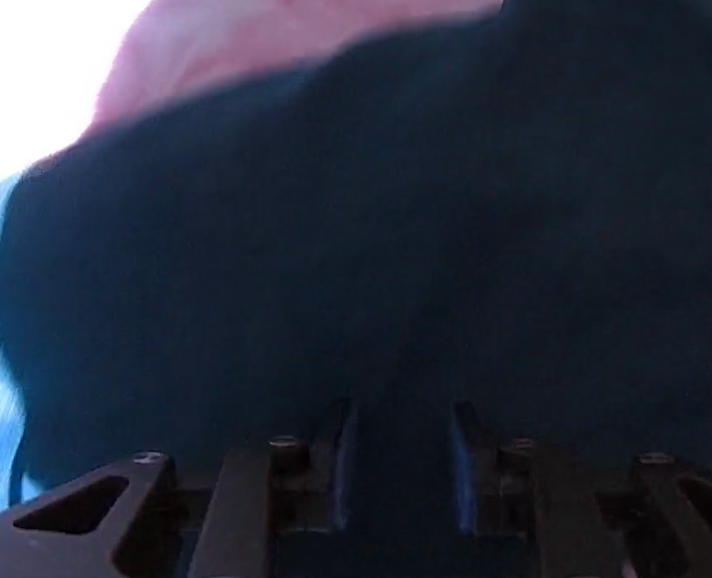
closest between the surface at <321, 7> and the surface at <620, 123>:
surface at <620, 123>
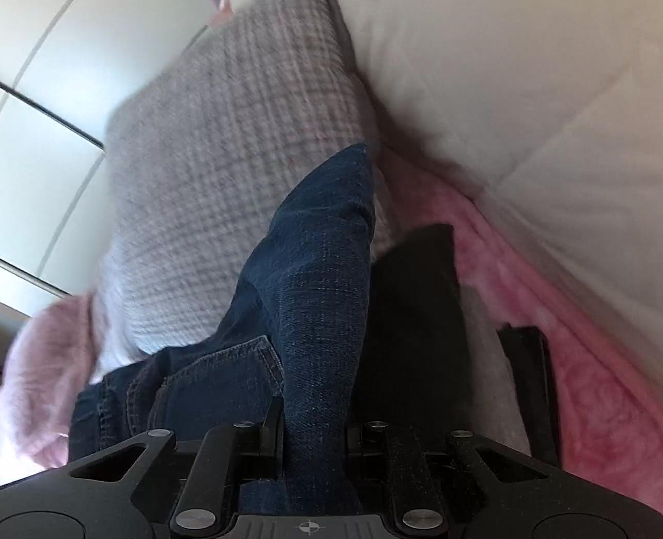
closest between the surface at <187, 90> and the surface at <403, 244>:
surface at <403, 244>
